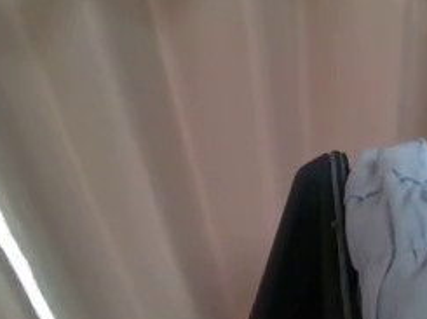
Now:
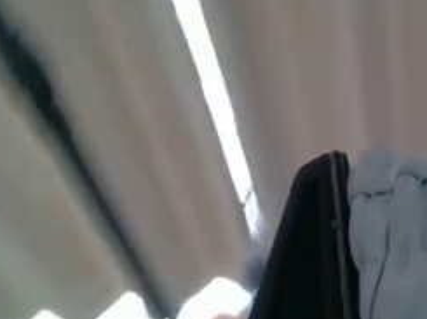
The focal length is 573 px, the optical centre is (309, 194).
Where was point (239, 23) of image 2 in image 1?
[21, 159]
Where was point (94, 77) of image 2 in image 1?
out of view
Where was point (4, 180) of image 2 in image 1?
out of view
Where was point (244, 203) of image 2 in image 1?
out of view
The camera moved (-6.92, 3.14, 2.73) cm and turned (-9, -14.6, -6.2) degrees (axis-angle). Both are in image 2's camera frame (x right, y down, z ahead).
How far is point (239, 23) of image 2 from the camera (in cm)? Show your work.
Match in image 1: (21, 159)
Lens distortion: small
Corrected for the turn = (21, 159) rotated by (9, 14.6, 6.2) degrees = (191, 52)
Shift in x = 191 - 239 = -48 px
Pixels from centre = 191 - 309 = -118 px
Depth = (focal length · move right - pixels from centre · move ahead) / shift = (573 · (-6.92) - (-118) · 2.73) / (-48) = (-3965.16 - (-322.14)) / (-48) = -3643.02 / (-48) = 75.9 cm
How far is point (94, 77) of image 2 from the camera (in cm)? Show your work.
Match in image 1: out of view, so can't triangulate
Depth ≈ 77.9 cm
